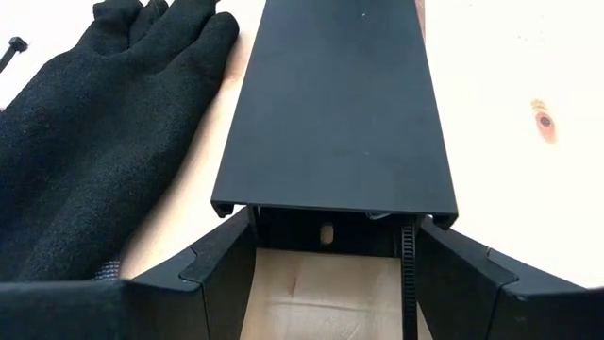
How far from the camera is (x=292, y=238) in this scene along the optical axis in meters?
0.117

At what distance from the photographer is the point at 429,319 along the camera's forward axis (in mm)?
84

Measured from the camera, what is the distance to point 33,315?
0.035 m

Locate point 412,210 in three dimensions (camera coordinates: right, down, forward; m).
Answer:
(0.026, 0.009, 0.074)

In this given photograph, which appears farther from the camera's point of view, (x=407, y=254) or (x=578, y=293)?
(x=407, y=254)

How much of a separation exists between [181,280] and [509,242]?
11.1 centimetres

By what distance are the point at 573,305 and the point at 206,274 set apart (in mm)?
62

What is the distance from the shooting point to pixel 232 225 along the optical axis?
3.50 inches

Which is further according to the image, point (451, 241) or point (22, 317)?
point (451, 241)

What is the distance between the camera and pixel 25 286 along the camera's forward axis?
35mm

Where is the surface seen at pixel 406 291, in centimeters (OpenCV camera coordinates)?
(3.6, 4.1, 10.6)

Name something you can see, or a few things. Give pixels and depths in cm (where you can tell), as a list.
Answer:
- long black slotted bar (330, 113)
- ribbed black strip (408, 274): 10.1 cm
- black glove (94, 142)

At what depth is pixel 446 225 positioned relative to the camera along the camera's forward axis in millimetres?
75

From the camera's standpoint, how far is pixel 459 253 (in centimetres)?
7.2

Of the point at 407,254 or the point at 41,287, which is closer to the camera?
the point at 41,287

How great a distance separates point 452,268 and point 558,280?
20 mm

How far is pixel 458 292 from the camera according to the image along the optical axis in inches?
2.83

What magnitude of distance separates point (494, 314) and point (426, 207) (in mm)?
26
